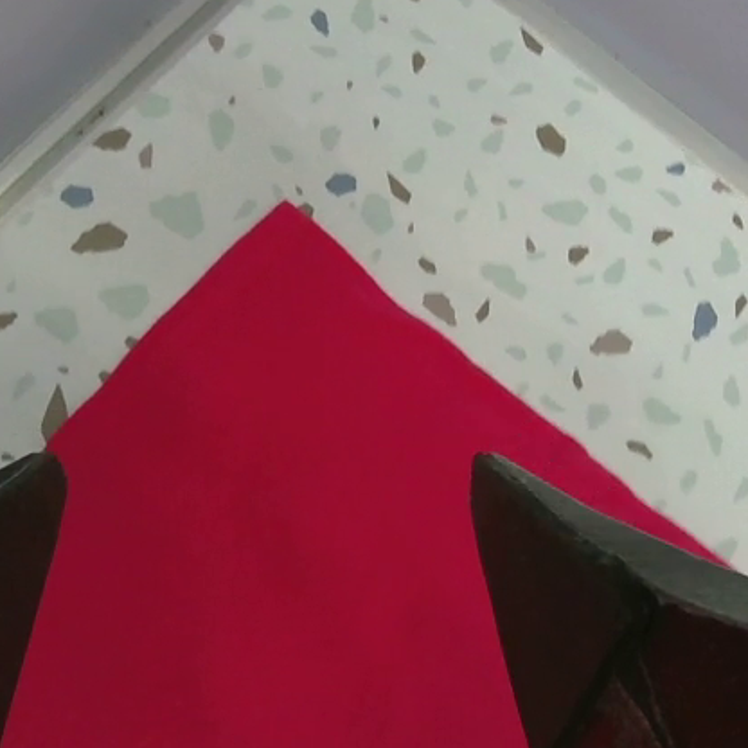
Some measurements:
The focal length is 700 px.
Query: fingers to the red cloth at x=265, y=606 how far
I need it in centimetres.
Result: ~18.7 cm
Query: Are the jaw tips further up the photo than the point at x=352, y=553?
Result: yes
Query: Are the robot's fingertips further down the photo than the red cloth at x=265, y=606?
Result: no
